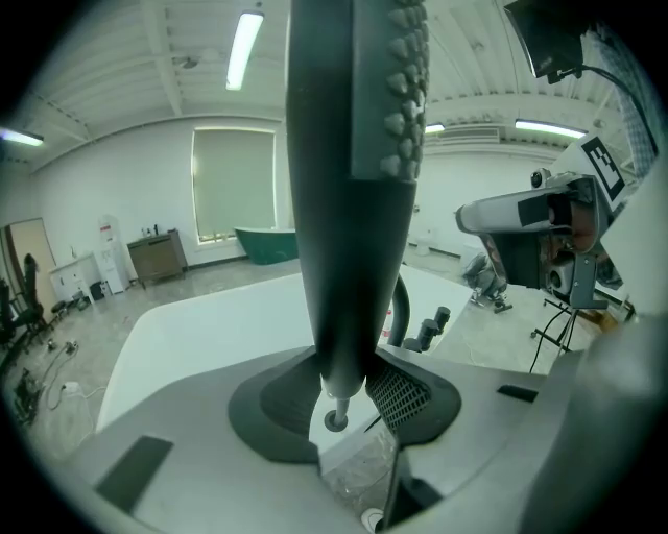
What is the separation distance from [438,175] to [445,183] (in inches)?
9.94

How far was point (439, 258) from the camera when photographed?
11.109 ft

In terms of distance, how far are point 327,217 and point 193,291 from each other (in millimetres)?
2592

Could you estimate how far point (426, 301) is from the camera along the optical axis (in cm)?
68.2

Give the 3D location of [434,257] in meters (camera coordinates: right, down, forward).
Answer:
(2.297, -0.156, 3.425)

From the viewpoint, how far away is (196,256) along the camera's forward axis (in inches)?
92.53

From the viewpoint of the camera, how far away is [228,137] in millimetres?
2134

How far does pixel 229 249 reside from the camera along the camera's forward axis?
272.2 cm

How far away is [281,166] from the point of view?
114.69 inches

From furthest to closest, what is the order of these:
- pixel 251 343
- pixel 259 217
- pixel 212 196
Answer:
pixel 259 217 → pixel 212 196 → pixel 251 343

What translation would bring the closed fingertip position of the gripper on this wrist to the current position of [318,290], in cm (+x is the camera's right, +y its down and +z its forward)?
(-1.7, -4.1, -3.7)

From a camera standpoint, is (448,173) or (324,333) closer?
(324,333)

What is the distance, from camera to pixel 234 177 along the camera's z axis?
8.203 ft

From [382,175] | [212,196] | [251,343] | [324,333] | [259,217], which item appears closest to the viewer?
[382,175]

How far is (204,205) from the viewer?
2.319 metres

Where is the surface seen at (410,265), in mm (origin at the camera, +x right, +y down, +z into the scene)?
(1407, 36, 2916)

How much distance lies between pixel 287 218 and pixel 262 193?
0.760 metres

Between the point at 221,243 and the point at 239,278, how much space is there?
3.537 feet

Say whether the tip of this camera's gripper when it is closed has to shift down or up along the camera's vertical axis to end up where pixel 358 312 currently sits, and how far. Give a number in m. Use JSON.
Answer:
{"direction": "up", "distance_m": 0.030}

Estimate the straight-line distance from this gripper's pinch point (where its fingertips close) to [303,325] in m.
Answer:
0.520

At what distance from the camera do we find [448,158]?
2919 mm

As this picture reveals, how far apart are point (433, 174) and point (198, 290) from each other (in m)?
5.348

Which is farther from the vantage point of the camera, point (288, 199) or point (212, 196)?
point (288, 199)

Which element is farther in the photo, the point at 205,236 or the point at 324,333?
the point at 205,236

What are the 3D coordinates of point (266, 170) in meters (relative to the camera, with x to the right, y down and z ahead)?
(-1.500, -1.945, 2.828)

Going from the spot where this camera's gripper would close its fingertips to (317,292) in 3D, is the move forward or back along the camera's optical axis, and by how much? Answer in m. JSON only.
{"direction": "back", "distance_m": 0.036}

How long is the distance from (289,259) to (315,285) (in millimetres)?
3017
